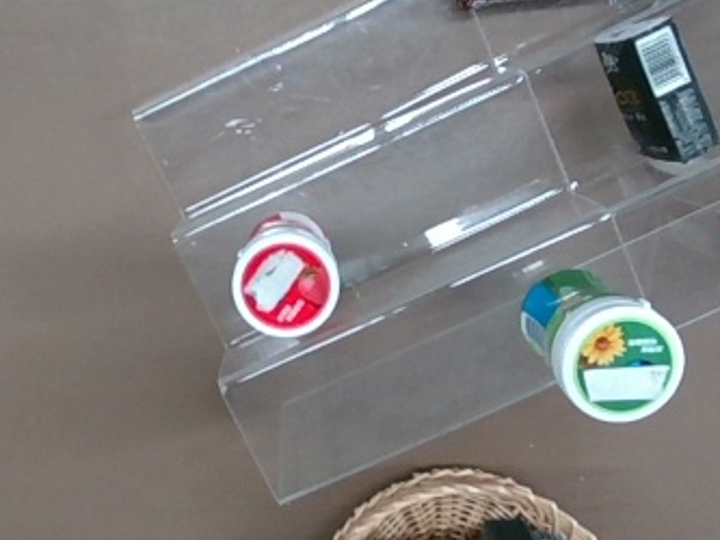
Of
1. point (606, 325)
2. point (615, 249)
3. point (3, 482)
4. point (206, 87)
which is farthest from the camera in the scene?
point (3, 482)

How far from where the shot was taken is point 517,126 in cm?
57.4

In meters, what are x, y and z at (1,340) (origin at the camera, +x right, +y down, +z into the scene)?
(-0.251, 0.049, 0.588)

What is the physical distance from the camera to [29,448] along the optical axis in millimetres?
607

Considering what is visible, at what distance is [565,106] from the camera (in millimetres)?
573

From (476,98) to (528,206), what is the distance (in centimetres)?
8.1

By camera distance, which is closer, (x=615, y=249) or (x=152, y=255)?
(x=615, y=249)

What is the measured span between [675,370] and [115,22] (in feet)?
1.299

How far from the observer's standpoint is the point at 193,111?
21.85 inches

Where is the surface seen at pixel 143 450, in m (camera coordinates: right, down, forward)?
(-0.155, 0.129, 0.610)

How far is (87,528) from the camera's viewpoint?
62.2 centimetres

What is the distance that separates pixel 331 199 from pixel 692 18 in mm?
258

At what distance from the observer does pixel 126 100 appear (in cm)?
55.4

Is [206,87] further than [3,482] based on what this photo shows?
No

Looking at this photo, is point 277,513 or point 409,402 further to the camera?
point 277,513

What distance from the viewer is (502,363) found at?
0.540 m

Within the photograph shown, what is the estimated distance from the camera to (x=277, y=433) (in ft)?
1.809

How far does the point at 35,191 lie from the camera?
56.5cm

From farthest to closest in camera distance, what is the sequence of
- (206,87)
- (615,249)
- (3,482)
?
(3,482)
(206,87)
(615,249)

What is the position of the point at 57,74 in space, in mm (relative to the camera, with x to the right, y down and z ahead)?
(-199, -129, 549)

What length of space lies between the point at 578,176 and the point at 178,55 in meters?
0.277

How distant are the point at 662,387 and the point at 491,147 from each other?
0.838 feet

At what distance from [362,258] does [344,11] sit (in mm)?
163
